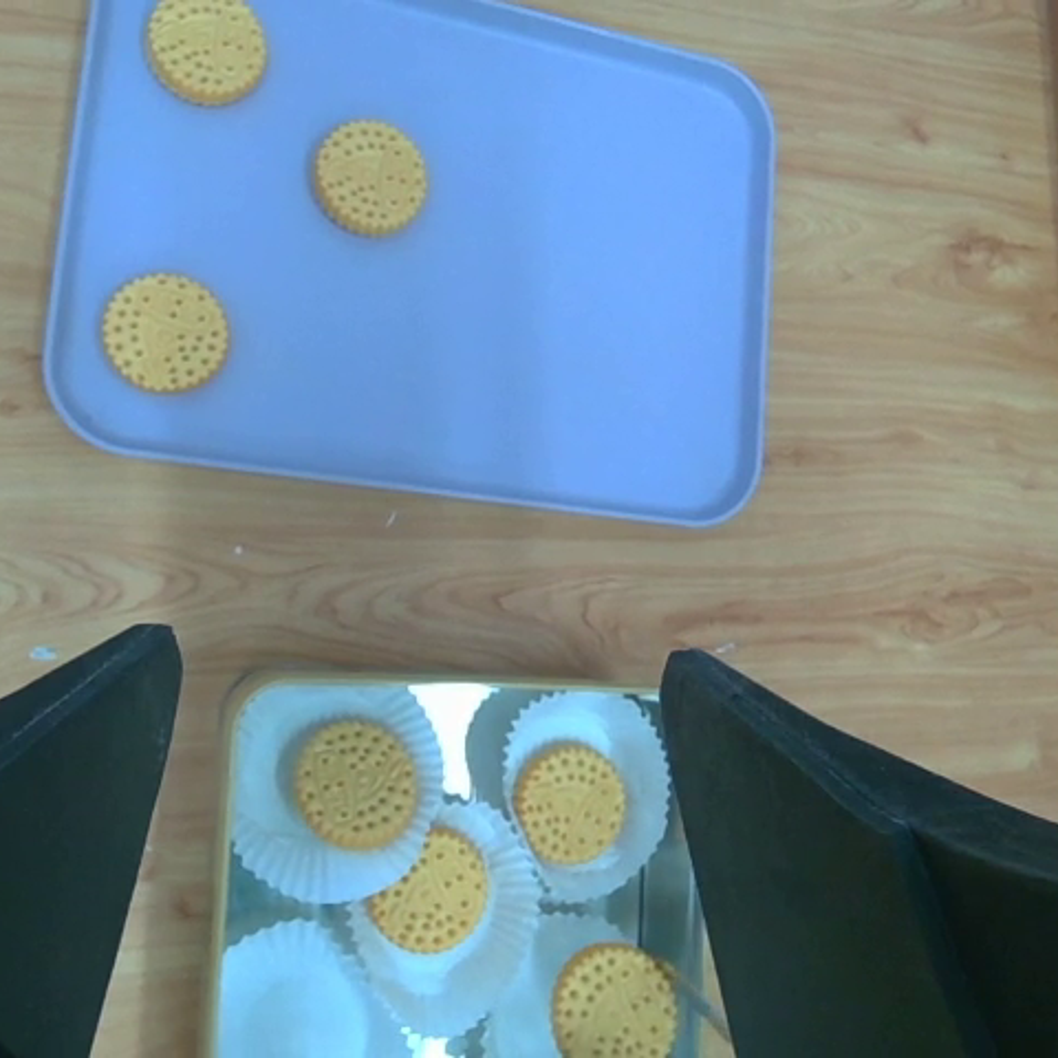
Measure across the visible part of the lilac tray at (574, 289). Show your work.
Actual size ~ 31.3 cm
Edges: (65, 197), (771, 286)
Size in the image = sqrt((771 - 65)**2 + (286 - 197)**2) = 712 px
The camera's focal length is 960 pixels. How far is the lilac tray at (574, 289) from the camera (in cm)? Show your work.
Depth = focal length * actual size / size in the image = 960 * 31.3 / 712 = 42.2 cm
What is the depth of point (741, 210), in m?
0.452
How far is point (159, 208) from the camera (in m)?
0.382
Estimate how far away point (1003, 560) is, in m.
0.479
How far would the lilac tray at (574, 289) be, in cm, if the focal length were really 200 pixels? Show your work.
Depth = focal length * actual size / size in the image = 200 * 31.3 / 712 = 8.8 cm
